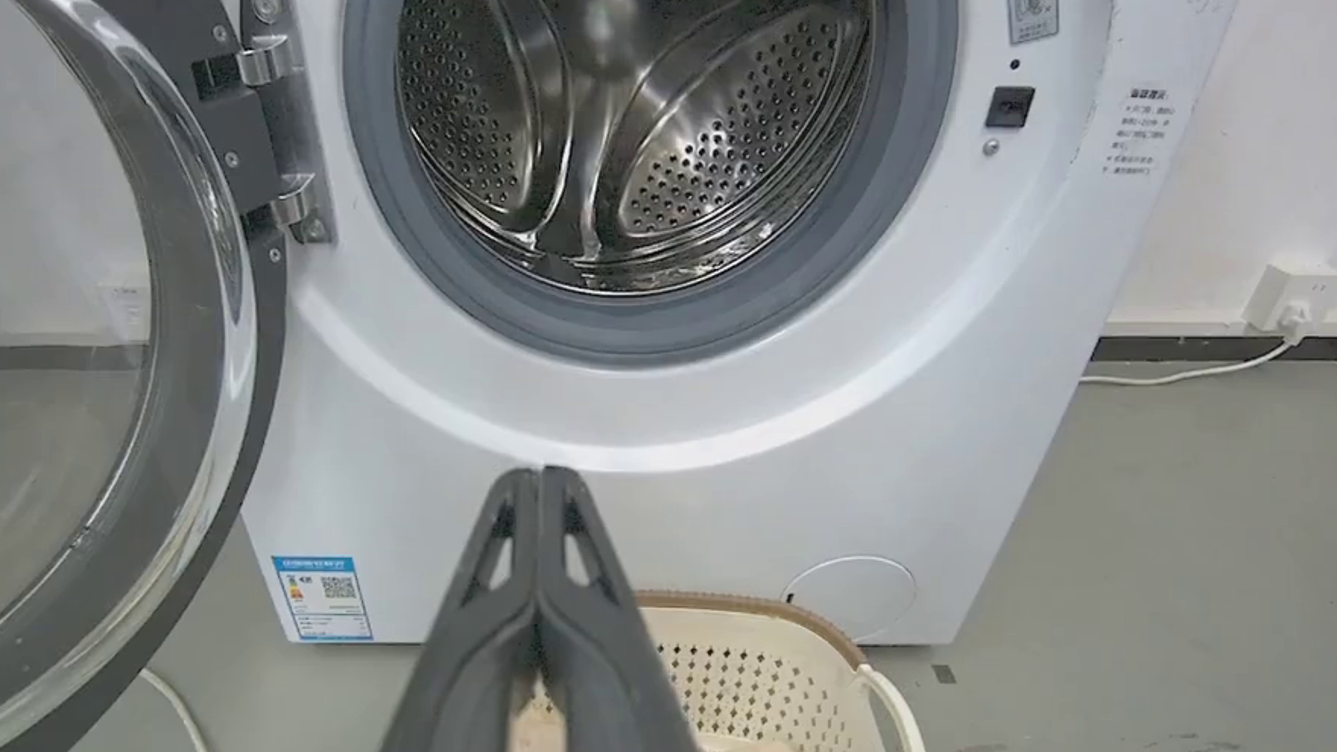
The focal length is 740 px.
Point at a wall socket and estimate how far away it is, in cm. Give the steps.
Location: (1298, 281)
Opposite edges: (1277, 332), (1312, 262)
Size in the image = √((1312 − 1277)² + (332 − 262)²) = 78 px
True size ≈ 10.3 cm
Depth = focal length × true size ÷ size in the image = 740 × 10.3 ÷ 78 = 97.7 cm
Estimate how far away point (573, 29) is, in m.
0.718
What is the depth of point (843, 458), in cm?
53.5
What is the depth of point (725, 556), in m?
0.597
